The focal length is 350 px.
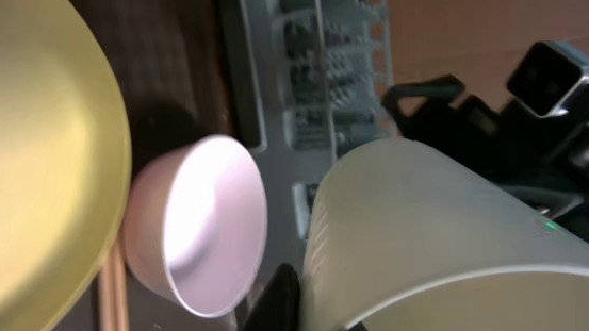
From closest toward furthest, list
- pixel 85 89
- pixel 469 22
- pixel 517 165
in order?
pixel 85 89 → pixel 517 165 → pixel 469 22

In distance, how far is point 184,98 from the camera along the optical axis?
0.900 ft

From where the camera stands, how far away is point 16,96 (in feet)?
0.522

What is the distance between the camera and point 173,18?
26.3cm

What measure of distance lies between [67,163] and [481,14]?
859 millimetres

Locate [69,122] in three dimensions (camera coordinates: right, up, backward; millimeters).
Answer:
(-116, 22, -178)

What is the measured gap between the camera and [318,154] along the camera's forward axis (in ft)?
1.027

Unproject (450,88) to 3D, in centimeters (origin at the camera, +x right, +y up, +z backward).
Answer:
(12.2, 6.0, -26.7)

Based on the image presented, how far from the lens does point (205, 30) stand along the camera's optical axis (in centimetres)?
29.8

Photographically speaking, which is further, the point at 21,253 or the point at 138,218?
the point at 138,218

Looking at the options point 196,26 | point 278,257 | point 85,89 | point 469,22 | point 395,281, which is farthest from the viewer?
point 469,22

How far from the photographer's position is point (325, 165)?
0.314 m

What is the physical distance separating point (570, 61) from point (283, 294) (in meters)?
0.253

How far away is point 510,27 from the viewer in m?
0.749

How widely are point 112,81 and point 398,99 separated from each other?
0.634 feet

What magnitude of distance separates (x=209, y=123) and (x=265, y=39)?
0.289 feet

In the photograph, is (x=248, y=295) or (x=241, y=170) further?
(x=248, y=295)

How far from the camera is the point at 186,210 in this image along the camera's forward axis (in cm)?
27.1

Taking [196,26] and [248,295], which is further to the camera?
[248,295]

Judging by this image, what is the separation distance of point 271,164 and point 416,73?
2.119 feet

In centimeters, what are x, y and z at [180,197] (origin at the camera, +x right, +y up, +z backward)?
(-8.6, -2.4, -26.3)

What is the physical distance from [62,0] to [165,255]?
135 mm

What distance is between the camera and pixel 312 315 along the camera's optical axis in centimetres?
6.6
